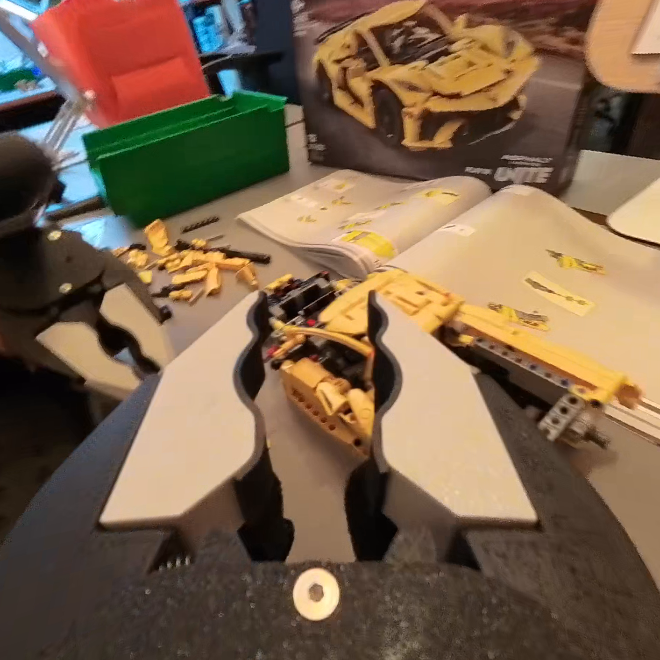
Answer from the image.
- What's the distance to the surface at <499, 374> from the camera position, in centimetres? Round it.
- 22 centimetres
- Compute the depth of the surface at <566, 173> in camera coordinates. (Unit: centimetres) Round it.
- 42 centimetres
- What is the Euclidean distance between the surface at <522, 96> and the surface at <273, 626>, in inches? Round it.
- 19 inches
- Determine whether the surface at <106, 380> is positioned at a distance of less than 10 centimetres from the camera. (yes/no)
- no
